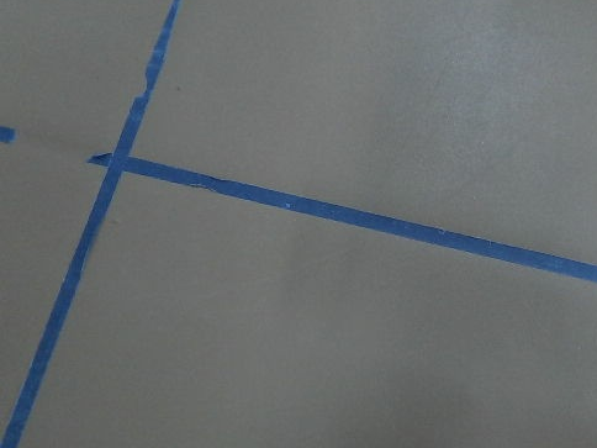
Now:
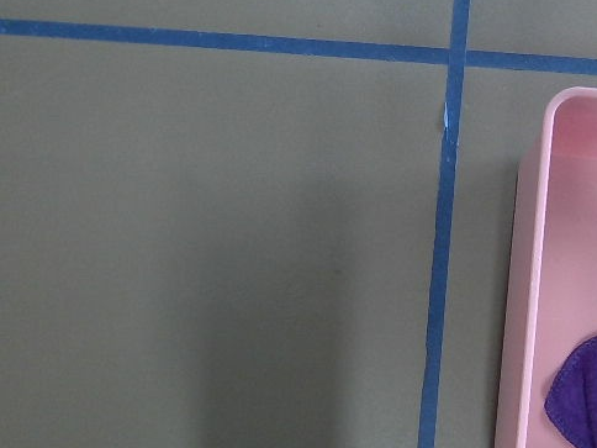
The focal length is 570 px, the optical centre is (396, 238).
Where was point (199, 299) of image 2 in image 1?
out of view
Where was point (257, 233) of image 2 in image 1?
out of view
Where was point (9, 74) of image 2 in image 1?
[285, 251]
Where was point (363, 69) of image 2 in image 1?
out of view
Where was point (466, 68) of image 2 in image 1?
out of view
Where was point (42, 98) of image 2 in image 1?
[316, 281]
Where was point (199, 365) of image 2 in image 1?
out of view
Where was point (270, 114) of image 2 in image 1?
[555, 338]
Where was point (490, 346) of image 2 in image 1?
out of view
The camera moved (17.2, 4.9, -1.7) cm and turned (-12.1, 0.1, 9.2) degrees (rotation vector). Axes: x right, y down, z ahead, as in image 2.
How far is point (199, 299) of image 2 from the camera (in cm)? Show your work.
Match in image 1: out of view, so can't triangulate
Estimated depth ≈ 35.2 cm
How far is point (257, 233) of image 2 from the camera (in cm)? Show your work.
Match in image 1: out of view, so can't triangulate
Estimated depth ≈ 35.2 cm
